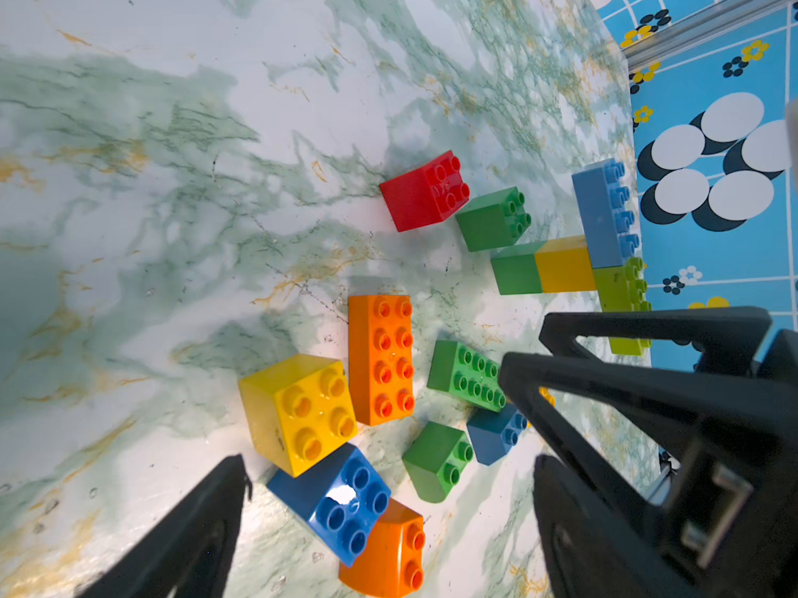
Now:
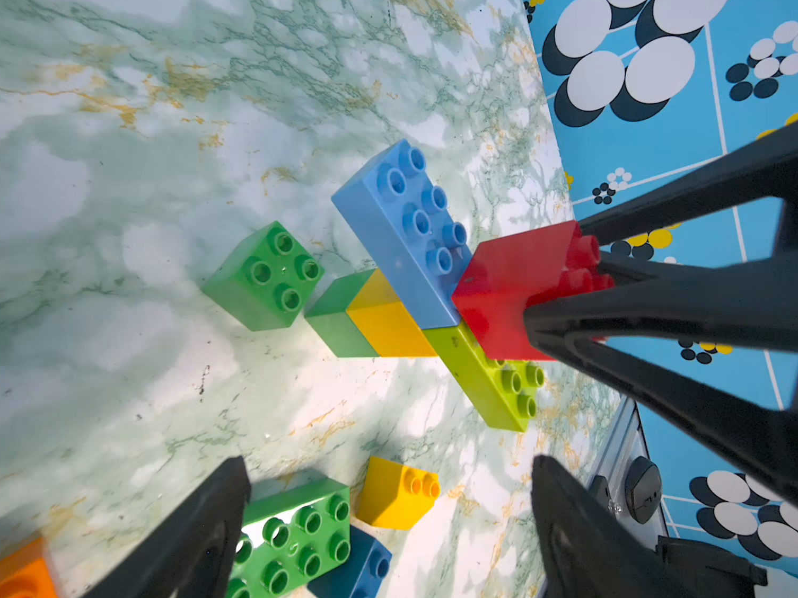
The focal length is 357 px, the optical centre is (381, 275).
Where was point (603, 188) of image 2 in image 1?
[674, 280]
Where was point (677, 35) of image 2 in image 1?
[760, 172]
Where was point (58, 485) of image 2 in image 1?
[392, 278]
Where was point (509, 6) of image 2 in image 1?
[622, 117]
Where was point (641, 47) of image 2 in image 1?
[727, 174]
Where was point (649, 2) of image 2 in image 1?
[739, 142]
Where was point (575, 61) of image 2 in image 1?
[665, 171]
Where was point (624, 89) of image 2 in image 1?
[706, 203]
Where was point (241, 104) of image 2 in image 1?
[484, 123]
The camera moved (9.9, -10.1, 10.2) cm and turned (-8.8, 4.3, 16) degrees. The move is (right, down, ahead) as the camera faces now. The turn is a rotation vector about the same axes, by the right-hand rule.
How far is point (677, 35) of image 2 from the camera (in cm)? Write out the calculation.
In image 1: (760, 172)
Lens distortion: small, but non-square pixels can throw off triangulation
Estimated depth ≈ 47.0 cm
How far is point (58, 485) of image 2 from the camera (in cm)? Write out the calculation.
In image 1: (392, 278)
Lens distortion: small, but non-square pixels can throw off triangulation
Estimated depth ≈ 12.4 cm
